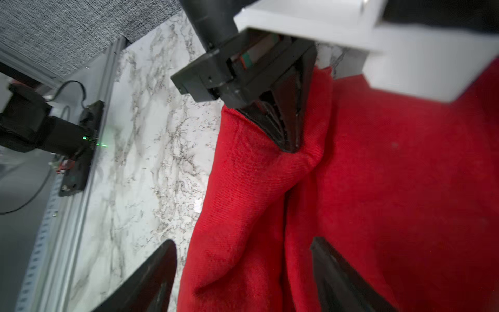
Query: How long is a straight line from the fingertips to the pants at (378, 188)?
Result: Something like 11.5 cm.
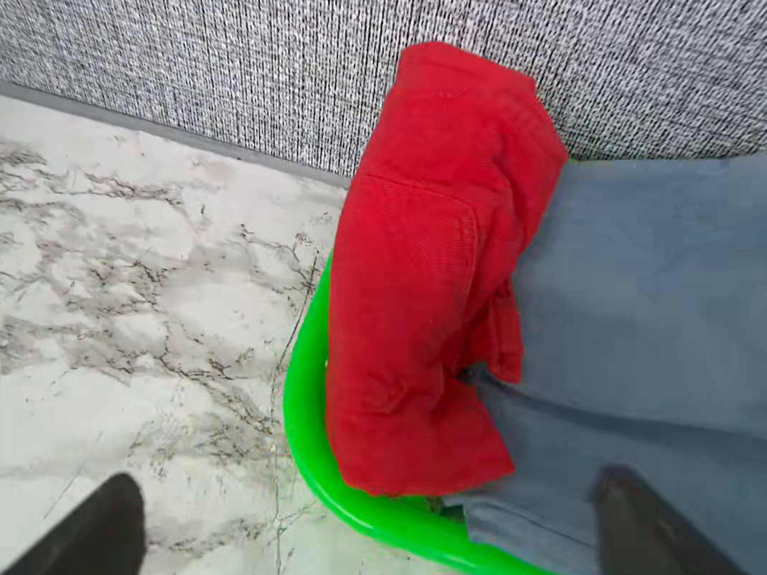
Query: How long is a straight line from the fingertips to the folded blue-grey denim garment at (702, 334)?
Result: Something like 30.0 cm.
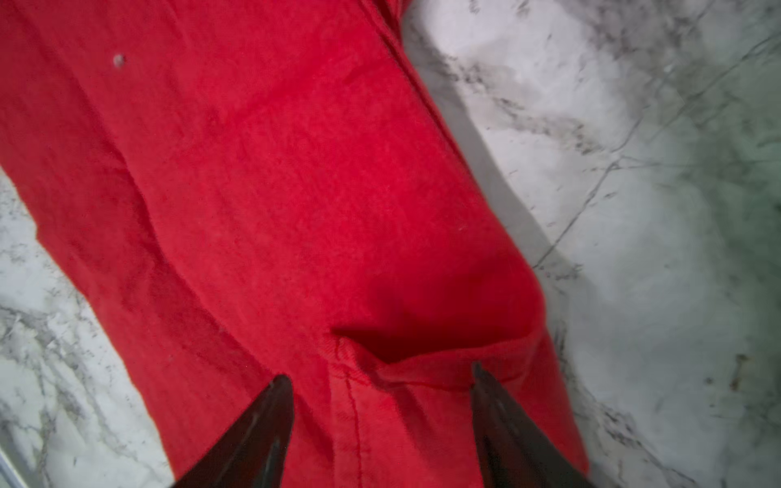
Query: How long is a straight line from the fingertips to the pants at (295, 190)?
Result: Something like 9.0 cm.
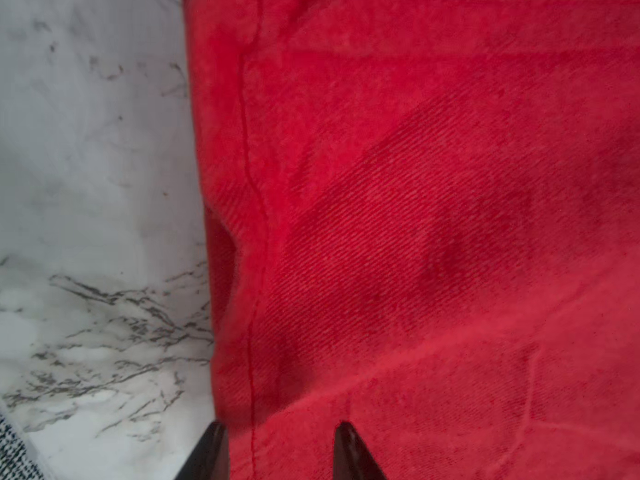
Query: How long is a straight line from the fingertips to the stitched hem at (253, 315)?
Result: Something like 3.5 cm.
